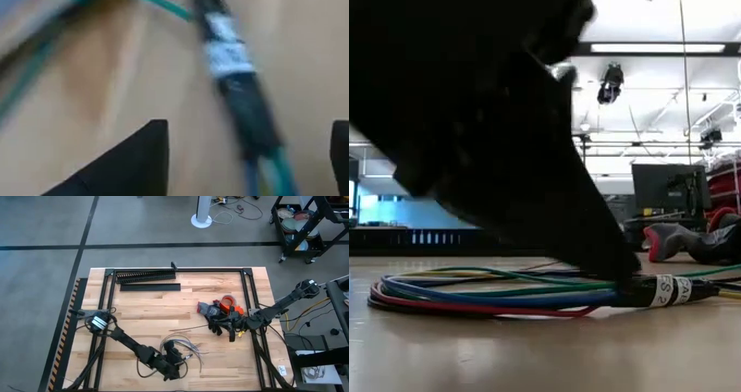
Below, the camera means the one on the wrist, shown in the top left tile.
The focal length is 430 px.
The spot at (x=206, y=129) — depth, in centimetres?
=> About 13.3 centimetres.
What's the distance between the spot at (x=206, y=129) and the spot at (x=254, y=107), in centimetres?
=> About 1.7 centimetres.
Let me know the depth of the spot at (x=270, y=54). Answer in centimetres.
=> About 14.0 centimetres.
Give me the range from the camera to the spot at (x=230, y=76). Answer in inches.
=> About 5.0 inches.
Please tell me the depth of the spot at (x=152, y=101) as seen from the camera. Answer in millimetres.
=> About 137 millimetres.
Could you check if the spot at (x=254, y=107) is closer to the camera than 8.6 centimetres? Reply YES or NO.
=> NO.
